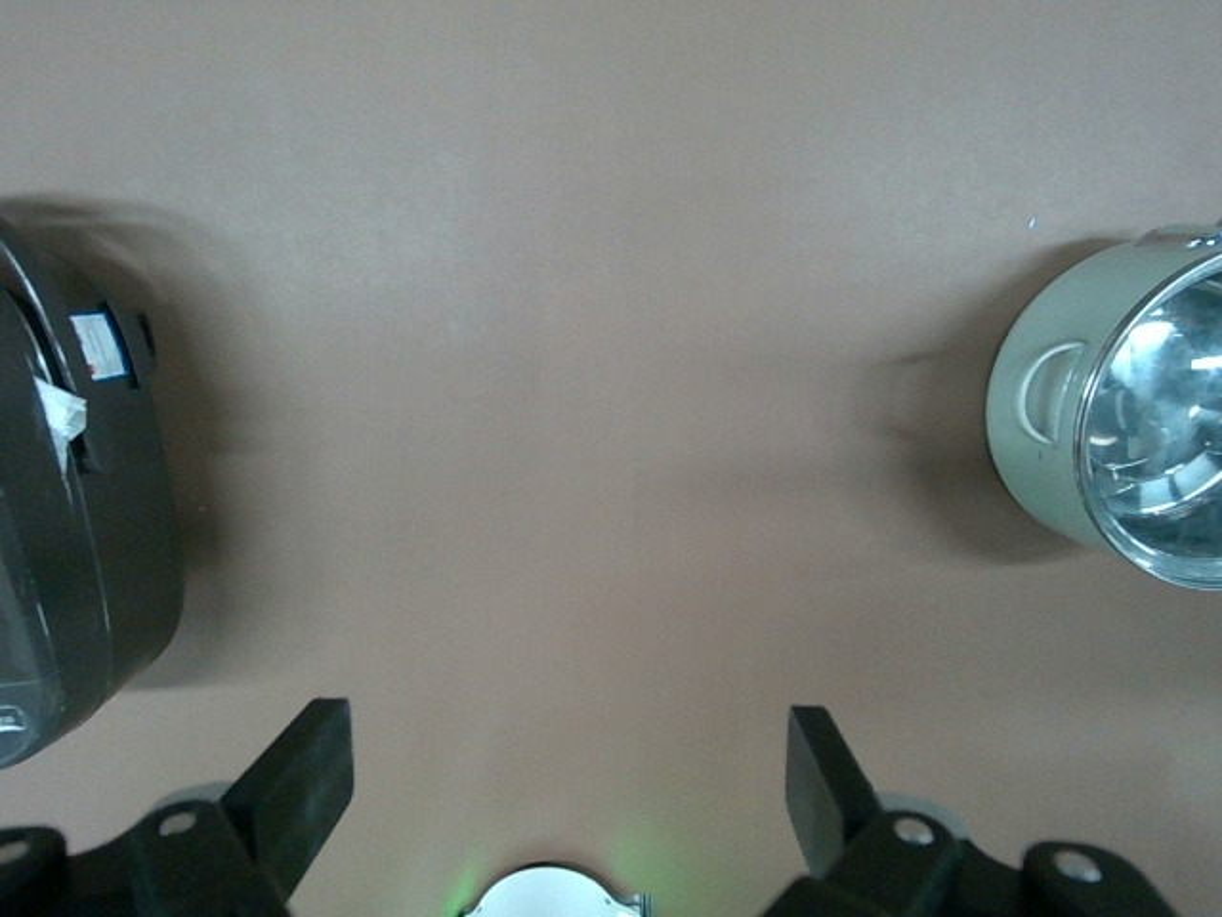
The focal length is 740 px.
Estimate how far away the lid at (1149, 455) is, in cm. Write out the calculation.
True size ≈ 18.8 cm
Endpoints: (1149, 297), (1149, 572)
Apparent size = 572 − 297 = 275 px
Distance from the camera = focal length × true size / apparent size = 740 × 18.8 / 275 = 50.6 cm
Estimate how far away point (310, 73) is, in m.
0.55
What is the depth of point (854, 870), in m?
0.10
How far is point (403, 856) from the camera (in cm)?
71.5
